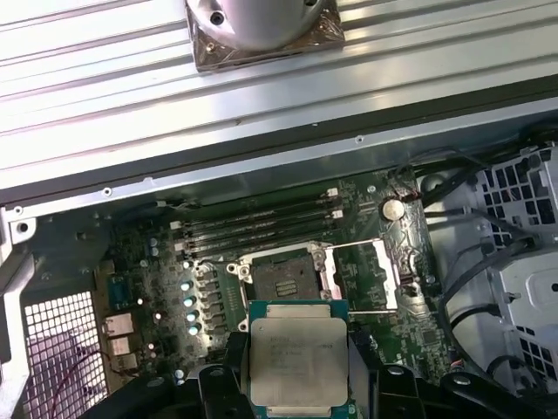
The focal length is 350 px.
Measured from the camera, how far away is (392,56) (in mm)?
364

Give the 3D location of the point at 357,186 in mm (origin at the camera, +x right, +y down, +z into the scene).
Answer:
(78, -26, 332)

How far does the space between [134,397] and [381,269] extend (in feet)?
0.87

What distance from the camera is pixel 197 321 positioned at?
1.066 feet

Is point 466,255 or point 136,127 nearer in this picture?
point 466,255

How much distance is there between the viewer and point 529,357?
0.31m

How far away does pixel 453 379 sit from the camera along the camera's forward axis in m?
0.11

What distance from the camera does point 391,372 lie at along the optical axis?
114 mm

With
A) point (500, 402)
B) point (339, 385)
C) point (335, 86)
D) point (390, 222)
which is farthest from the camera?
point (335, 86)

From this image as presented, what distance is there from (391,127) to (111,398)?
170 millimetres

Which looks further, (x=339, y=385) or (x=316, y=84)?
(x=316, y=84)

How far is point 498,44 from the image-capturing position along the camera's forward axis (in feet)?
1.18

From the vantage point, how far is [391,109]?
0.603 ft

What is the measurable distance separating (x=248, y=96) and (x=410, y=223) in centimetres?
21.0

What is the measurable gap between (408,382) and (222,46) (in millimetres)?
352

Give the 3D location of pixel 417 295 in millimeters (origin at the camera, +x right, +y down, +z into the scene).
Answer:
(131, 77, 322)

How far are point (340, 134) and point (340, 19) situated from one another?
0.25 metres

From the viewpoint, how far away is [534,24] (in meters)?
0.36

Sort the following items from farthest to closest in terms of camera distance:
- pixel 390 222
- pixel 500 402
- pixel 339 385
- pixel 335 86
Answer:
pixel 335 86 → pixel 390 222 → pixel 339 385 → pixel 500 402

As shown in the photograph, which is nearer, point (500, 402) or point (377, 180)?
point (500, 402)

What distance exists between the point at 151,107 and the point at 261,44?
13.5 cm

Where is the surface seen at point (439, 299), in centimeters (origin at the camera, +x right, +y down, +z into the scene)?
(15.1, 8.0, 31.8)

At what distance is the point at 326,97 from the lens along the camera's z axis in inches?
14.28
